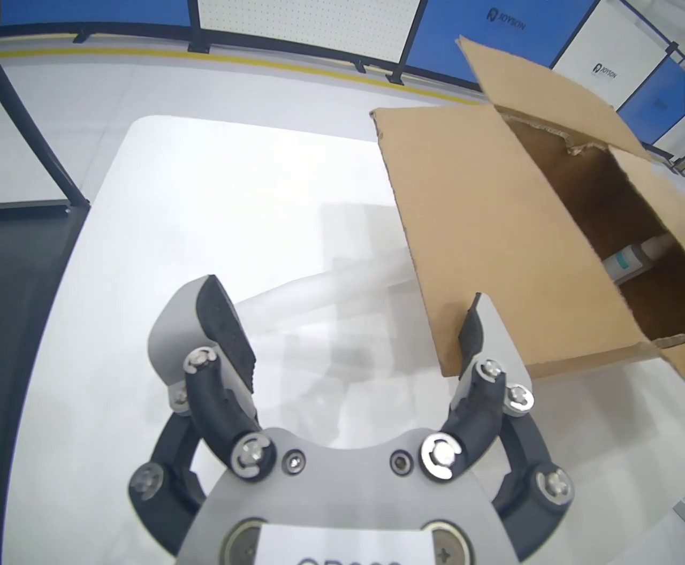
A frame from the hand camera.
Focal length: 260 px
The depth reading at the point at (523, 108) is 246 millimeters.
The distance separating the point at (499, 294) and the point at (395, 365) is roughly 145 millimeters.
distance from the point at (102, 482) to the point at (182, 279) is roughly 169 millimeters
